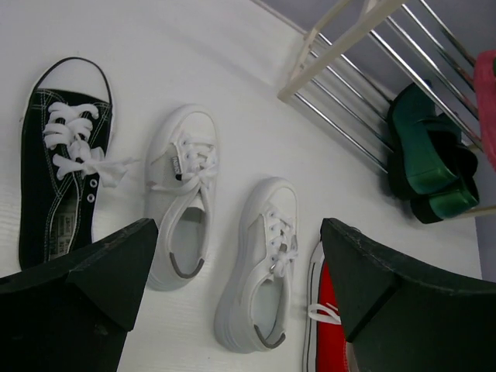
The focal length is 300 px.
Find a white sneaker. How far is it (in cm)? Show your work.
Location: (183, 151)
Endpoints: (170, 289), (187, 105)
Size in the image = √((187 - 170)² + (289 - 105)²) = 185 px
True size ≈ 22.6 cm
Depth = focal length × true size / size in the image = 300 × 22.6 / 185 = 36.6 cm
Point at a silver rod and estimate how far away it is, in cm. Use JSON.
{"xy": [298, 96], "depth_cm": 52.8}
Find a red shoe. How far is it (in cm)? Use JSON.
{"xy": [326, 346], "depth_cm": 41.3}
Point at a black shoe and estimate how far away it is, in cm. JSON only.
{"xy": [67, 115], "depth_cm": 29.9}
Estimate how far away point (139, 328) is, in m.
0.34
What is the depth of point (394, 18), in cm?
55.6
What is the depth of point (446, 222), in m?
0.71
